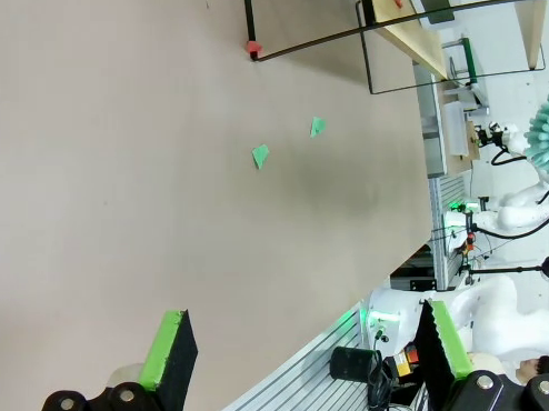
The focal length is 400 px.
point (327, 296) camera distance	586 mm
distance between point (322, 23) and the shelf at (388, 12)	250 mm
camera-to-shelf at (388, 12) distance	406 mm
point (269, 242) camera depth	474 mm
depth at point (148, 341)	320 mm
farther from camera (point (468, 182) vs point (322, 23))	point (468, 182)
